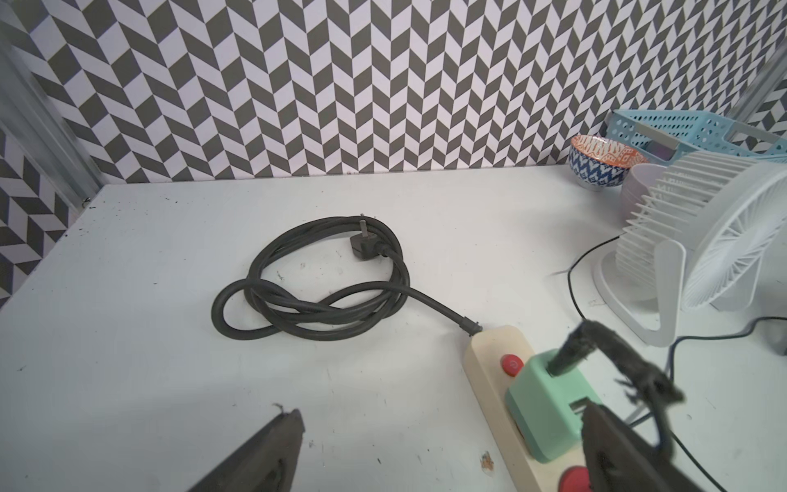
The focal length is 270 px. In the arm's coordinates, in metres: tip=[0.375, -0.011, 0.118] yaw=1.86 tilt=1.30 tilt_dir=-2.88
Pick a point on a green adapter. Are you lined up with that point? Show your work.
Green adapter: pixel (547, 400)
Spot straight below the gripper: (396, 485)
Error right in the image ~ 0.072 m
Error up in the image ~ 0.022 m
Image right, in the arm's axes = (cos(yaw), sin(yaw)) = (cos(1.86), sin(1.86)) = (-0.285, 0.958)
Image up, in the arm's axes = (-sin(yaw), cos(yaw)) = (-0.958, -0.285)
Move = error right * image right + error up * image up = 0.072 * (-0.285, 0.958) + 0.022 * (-0.958, -0.285) = (-0.042, 0.063) m
New position = tip + move = (0.375, -0.011) + (-0.042, 0.063) = (0.333, 0.052) m
Distance to move = sqrt((-0.042)**2 + 0.063**2) = 0.076 m
Lined up (within 0.02 m)? 0.076 >= 0.02, so no
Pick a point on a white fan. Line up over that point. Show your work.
White fan: pixel (701, 233)
Spot straight below the gripper: (396, 485)
Error right in the image ~ 0.224 m
Error up in the image ~ 0.134 m
Image right, in the arm's axes = (cos(yaw), sin(yaw)) = (cos(1.86), sin(1.86)) = (-0.285, 0.958)
Image up, in the arm's axes = (-sin(yaw), cos(yaw)) = (-0.958, -0.285)
Move = error right * image right + error up * image up = 0.224 * (-0.285, 0.958) + 0.134 * (-0.958, -0.285) = (-0.192, 0.176) m
New position = tip + move = (0.375, -0.011) + (-0.192, 0.176) = (0.183, 0.165) m
Distance to move = sqrt((-0.192)**2 + 0.176**2) = 0.260 m
Lined up already (within 0.02 m)? 0.260 >= 0.02, so no
